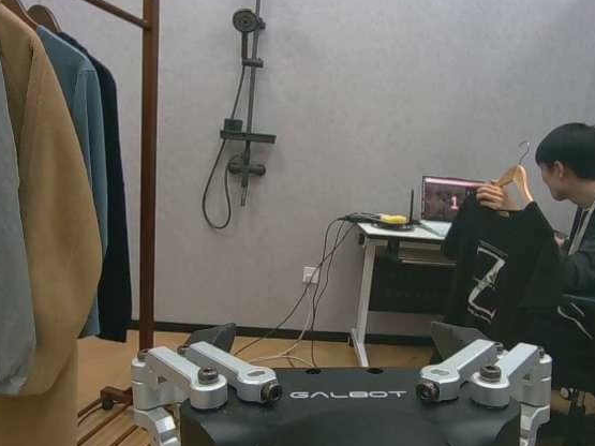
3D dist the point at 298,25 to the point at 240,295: 1.4m
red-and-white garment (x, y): no red-and-white garment visible
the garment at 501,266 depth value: 1.0m
